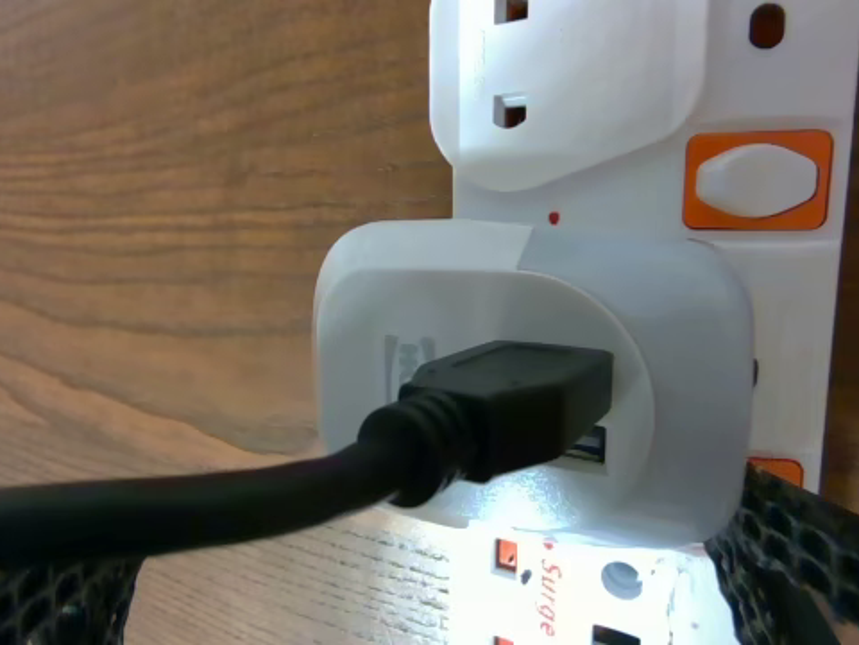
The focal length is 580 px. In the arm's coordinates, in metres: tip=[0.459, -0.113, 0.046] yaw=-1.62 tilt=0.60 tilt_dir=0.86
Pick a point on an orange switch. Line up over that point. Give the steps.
Orange switch: at (763, 163)
Spot straight below the gripper: (504, 444)
Offset right in the image ≈ 0.051 m
Offset up in the image ≈ 0.061 m
Image right, in the arm's axes = (cos(yaw), sin(yaw)) = (cos(-1.62), sin(-1.62)) = (-0.049, -0.999)
Image up, in the arm's axes = (-sin(yaw), cos(yaw)) = (0.999, -0.049)
Move = offset right × image right + offset up × image up = 0.051 × (-0.049, -0.999) + 0.061 × (0.999, -0.049) = (0.058, -0.054) m
Goal = tip + move = (0.459, -0.113) + (0.058, -0.054) = (0.517, -0.167) m
Distance to move = √(0.058² + (-0.054)²) = 0.079 m
Lined up before the move (within 0.02 m)? 0.079 ≥ 0.02, so no
